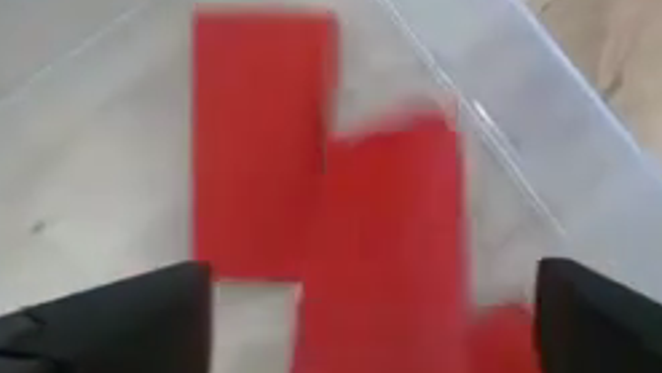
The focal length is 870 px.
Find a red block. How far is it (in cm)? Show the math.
Position in the image: (263, 46)
Edge pixels: (265, 12), (265, 280)
Size in pixels = 280 − 12 = 268 px
Physical size ≈ 6.2 cm
Depth = focal length × physical size ÷ size in pixels = 870 × 6.2 ÷ 268 = 20.1 cm
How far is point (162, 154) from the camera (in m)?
0.22
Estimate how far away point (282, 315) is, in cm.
20.4
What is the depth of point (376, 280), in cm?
17.6
